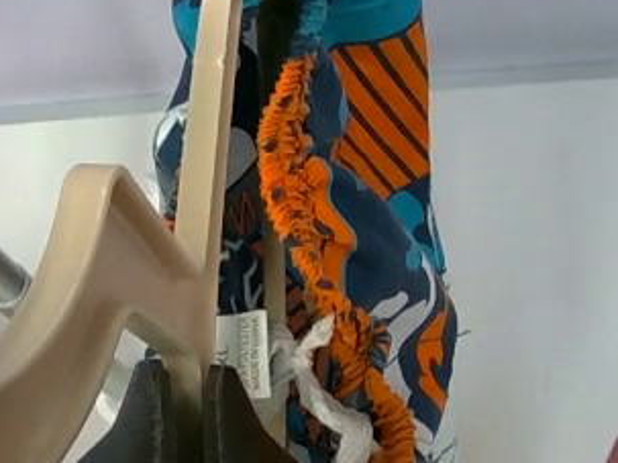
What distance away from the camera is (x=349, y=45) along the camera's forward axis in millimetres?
235

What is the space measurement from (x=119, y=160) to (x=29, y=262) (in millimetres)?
120

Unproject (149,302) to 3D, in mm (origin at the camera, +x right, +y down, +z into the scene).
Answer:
(-26, 12, 127)

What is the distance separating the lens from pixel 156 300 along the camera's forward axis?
12.9 centimetres

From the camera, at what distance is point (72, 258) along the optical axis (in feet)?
0.343

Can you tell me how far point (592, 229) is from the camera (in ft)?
2.054

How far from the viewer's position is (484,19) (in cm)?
64.9

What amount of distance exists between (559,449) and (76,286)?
20.45 inches

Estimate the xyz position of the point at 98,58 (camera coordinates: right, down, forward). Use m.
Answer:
(-0.183, -0.151, 0.685)

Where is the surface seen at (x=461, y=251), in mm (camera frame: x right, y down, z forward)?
(114, 16, 628)

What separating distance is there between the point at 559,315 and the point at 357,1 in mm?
424

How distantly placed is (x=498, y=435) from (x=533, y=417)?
27mm

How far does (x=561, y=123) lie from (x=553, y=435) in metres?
0.249

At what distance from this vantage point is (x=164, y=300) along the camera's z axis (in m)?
0.133

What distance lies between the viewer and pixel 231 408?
11.3 centimetres

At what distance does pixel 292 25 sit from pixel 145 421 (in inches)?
5.06

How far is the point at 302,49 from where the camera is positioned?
0.206 metres

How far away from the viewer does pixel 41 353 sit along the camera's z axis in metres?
0.096
